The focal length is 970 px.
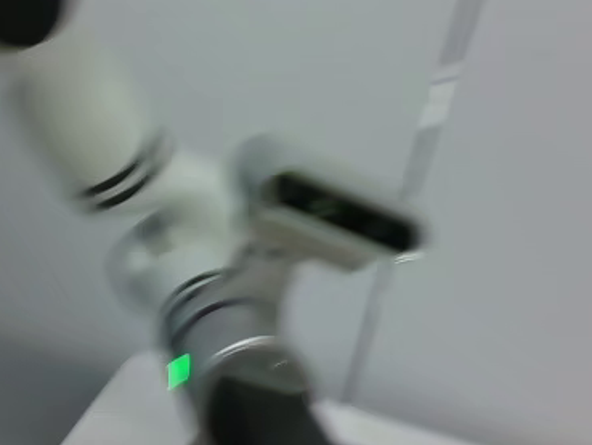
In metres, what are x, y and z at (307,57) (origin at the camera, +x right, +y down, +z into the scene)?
(0.009, -0.137, 0.800)

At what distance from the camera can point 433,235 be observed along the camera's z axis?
822 millimetres

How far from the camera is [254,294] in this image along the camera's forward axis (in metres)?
0.522

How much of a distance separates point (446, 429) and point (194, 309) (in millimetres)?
422

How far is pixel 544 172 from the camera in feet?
2.613

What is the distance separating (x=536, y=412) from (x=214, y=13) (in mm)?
433

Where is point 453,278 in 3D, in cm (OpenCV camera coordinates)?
(13.2, 4.7, 82.8)

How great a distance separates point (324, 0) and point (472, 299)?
27.9cm

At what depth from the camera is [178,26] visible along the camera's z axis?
80.8 cm

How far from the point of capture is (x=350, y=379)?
86.7 centimetres

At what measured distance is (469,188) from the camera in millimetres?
808

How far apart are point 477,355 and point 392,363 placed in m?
0.072

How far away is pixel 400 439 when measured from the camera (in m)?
0.823

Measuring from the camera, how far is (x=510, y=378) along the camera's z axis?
0.843 m

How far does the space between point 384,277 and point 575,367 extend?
0.173m

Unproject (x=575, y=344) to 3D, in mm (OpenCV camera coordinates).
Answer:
(232, 101, 828)

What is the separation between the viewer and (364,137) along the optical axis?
0.809m

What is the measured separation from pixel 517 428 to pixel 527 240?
0.166 meters
